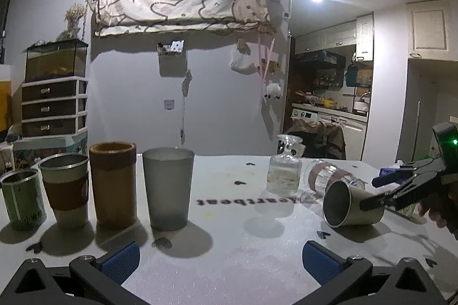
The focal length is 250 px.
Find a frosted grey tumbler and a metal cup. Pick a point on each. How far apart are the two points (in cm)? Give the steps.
Frosted grey tumbler: at (167, 168), depth ≈ 31.9 cm
Metal cup: at (20, 186), depth ≈ 27.8 cm
Gap in the image plane ≈ 23.0 cm
Depth gap = 31.9 - 27.8 = 4.1 cm
Straight-line distance = sqrt(gap in the image plane^2 + depth gap^2) = sqrt(23.0^2 + 4.1^2) = 23.4 cm
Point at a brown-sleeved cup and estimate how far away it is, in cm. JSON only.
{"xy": [112, 160], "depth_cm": 30.9}
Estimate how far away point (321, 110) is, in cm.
267.6
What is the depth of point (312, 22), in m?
2.284
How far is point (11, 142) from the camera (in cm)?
88.4
